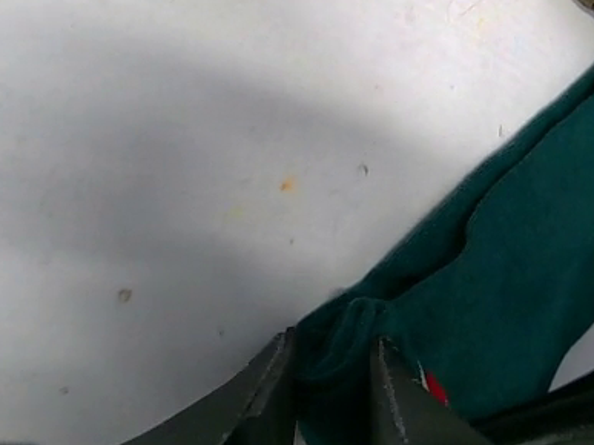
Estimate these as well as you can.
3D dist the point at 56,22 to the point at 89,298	2.0 in.
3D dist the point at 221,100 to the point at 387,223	2.2 in.
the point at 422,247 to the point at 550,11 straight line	3.1 in.
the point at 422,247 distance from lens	6.5 in.
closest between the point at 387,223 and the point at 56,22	The point at 56,22.
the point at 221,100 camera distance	5.1 in.
